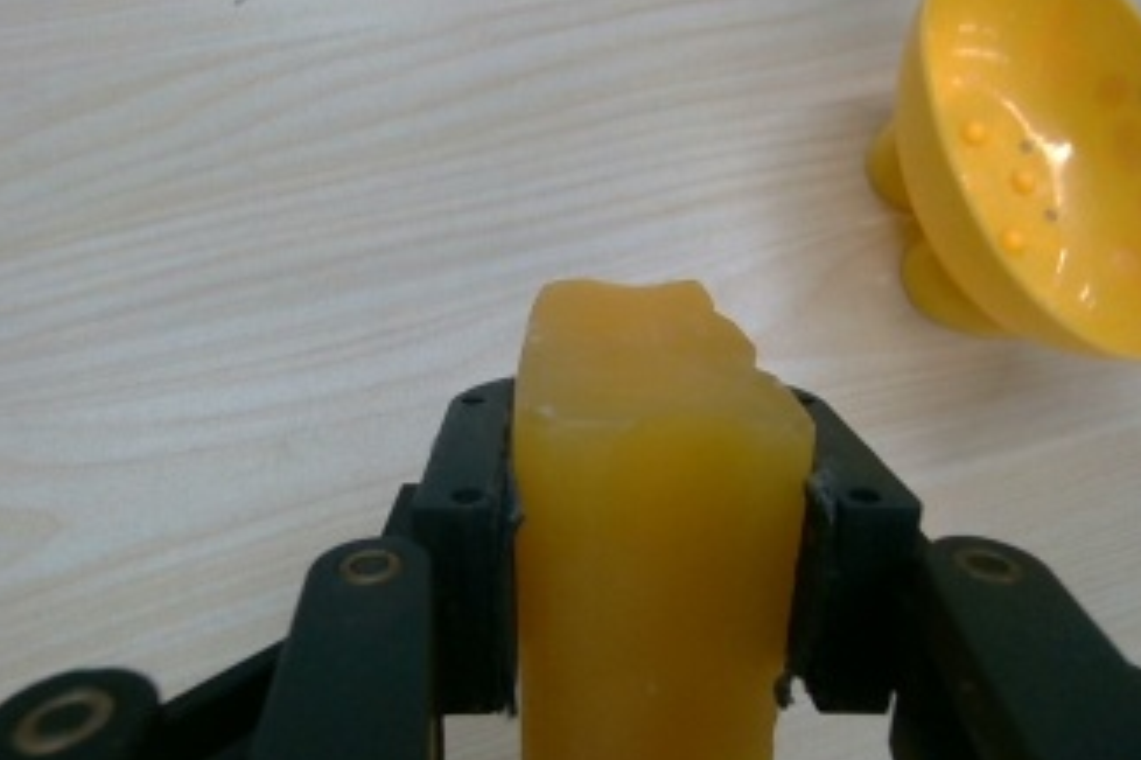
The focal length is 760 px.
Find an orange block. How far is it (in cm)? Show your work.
Location: (652, 548)
Endpoints: (516, 544), (799, 544)
Span in pixels = 799 - 516 = 283 px
Real span ~ 3.0 cm
Distance from the camera = focal length * real span / span in pixels = 760 * 3.0 / 283 = 8.1 cm
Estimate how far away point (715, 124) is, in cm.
24.2
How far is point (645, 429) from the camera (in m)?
0.075
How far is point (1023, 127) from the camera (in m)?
0.226
